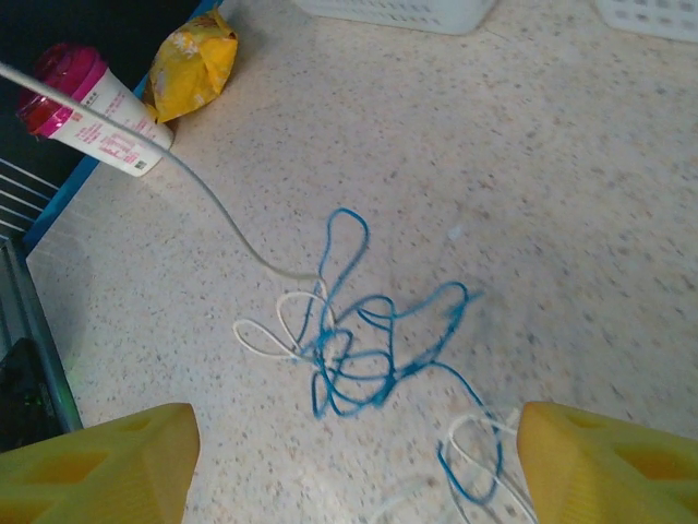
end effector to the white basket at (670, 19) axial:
0.166 meters
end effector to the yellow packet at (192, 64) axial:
0.380 meters
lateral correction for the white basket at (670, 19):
right
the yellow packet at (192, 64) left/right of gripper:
left
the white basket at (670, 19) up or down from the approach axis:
up
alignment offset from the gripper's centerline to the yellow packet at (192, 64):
0.154 meters left, 0.066 meters up
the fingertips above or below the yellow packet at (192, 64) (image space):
below
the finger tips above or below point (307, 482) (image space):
above
